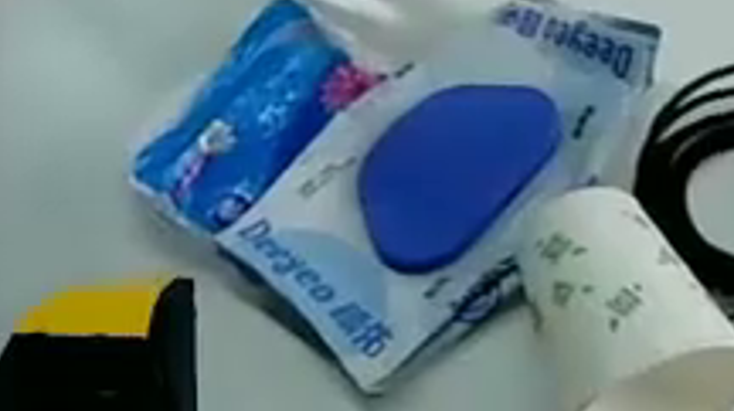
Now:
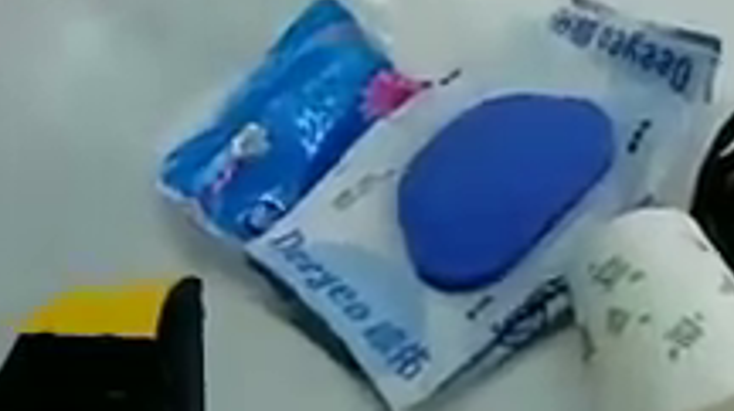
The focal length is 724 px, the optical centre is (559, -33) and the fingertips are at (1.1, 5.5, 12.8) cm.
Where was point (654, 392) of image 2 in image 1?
[597, 358]
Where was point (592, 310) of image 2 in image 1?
[540, 285]
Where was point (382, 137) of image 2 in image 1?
[341, 129]
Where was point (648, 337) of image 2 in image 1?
[590, 306]
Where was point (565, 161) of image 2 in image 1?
[514, 146]
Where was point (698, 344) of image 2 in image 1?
[637, 313]
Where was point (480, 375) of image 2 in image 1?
[440, 350]
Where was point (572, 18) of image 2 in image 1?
[519, 10]
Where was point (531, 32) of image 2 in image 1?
[481, 24]
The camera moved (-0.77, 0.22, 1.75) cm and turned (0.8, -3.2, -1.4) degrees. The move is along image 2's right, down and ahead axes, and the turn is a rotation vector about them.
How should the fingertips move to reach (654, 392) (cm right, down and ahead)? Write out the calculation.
Same point in image 1: (597, 358)
Lens distortion: too large to triangulate
Estimated depth ≈ 17.8 cm
Right of the camera ≈ 2.7 cm
Down from the camera ≈ 12.0 cm
Offset = (right, down, depth) − fingertips = (2.7, 12.0, 17.8) − (1.1, 5.5, 12.8) = (1.6, 6.5, 5.0) cm
Between the fingers? no
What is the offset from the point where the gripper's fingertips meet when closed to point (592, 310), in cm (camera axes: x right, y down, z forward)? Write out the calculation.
Same point in image 1: (540, 285)
Lens distortion: too large to triangulate
Estimated depth ≈ 21.8 cm
Right of the camera ≈ 1.1 cm
Down from the camera ≈ 11.3 cm
Offset = (right, down, depth) − fingertips = (1.1, 11.3, 21.8) − (1.1, 5.5, 12.8) = (0.0, 5.8, 9.0) cm
Between the fingers? no
